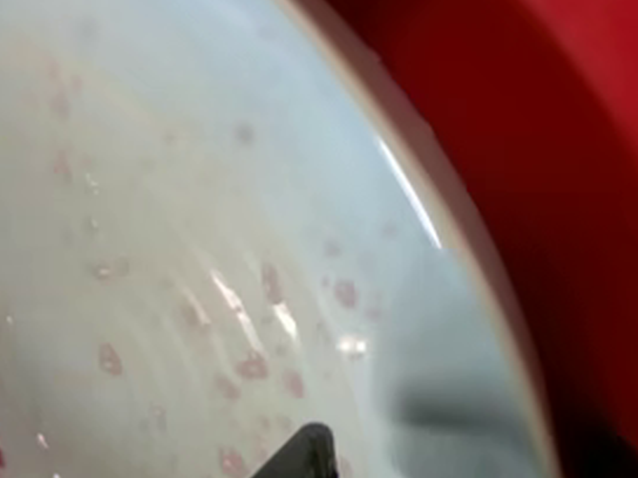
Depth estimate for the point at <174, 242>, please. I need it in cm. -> 11.2 cm
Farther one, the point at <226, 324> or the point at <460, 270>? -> The point at <226, 324>
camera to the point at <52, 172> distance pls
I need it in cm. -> 12.1 cm
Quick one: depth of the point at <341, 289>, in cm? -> 9.8 cm
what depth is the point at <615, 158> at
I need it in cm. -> 7.8 cm
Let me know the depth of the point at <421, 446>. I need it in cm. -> 10.1 cm
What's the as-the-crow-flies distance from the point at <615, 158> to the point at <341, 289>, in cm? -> 3.8 cm
